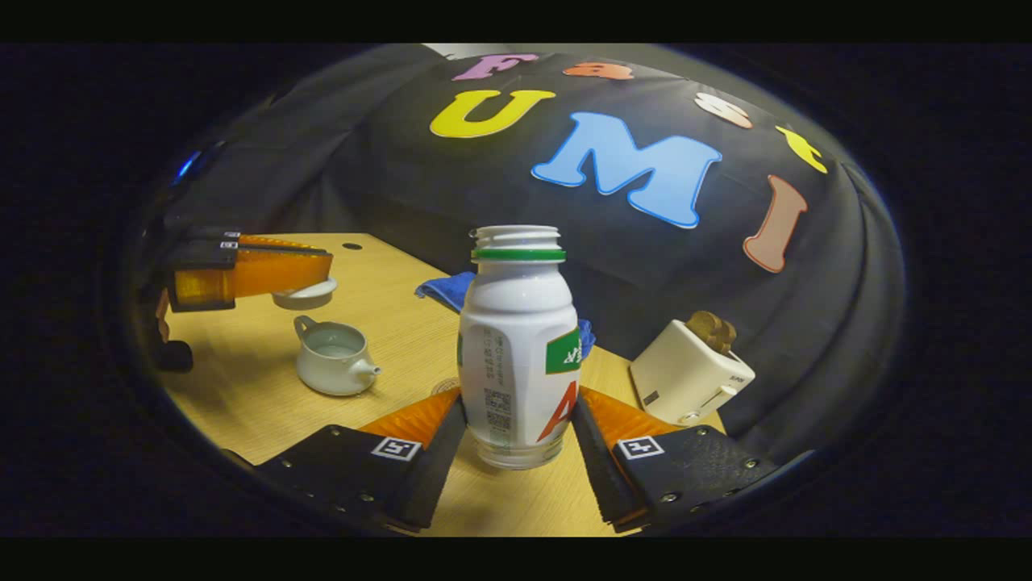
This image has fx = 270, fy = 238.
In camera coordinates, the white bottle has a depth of 9.9 centimeters.
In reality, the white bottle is 5.3 centimeters wide.
